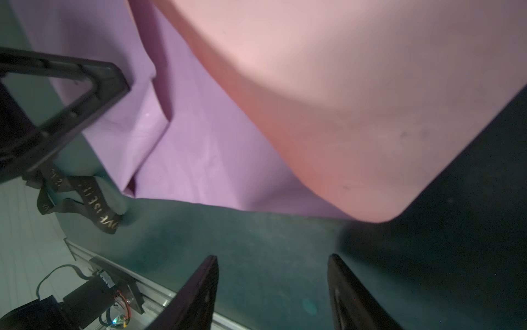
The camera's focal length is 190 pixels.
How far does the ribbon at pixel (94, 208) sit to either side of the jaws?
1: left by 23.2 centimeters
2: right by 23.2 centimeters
1
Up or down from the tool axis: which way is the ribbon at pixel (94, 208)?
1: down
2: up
1
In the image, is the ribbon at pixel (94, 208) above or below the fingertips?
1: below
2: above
2
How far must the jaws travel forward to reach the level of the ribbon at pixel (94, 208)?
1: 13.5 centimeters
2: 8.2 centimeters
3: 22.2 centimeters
1
